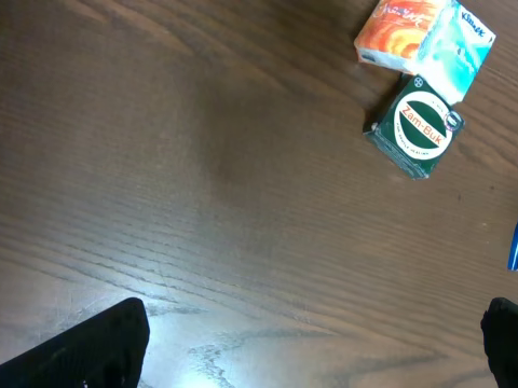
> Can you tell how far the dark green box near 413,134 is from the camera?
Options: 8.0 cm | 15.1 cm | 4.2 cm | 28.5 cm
28.5 cm
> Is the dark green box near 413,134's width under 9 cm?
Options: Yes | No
Yes
